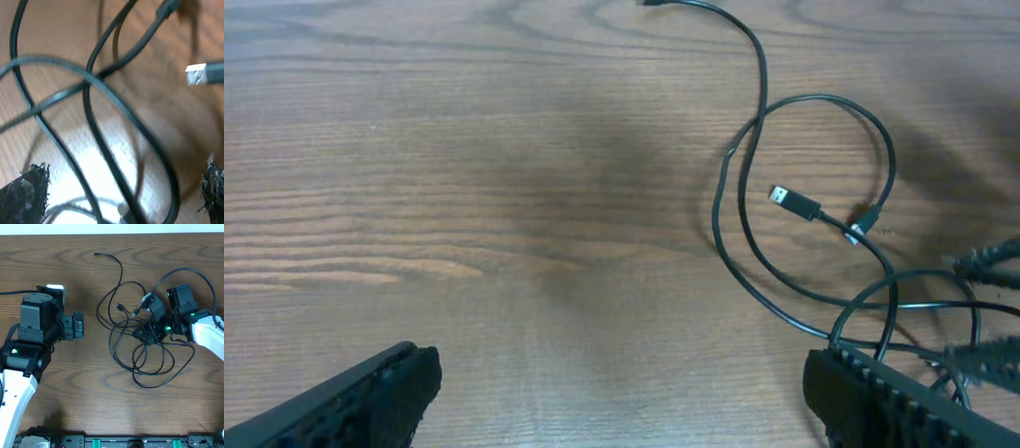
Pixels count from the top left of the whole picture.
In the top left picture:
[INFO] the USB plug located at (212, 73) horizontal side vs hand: right
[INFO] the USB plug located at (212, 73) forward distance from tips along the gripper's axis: 59 mm
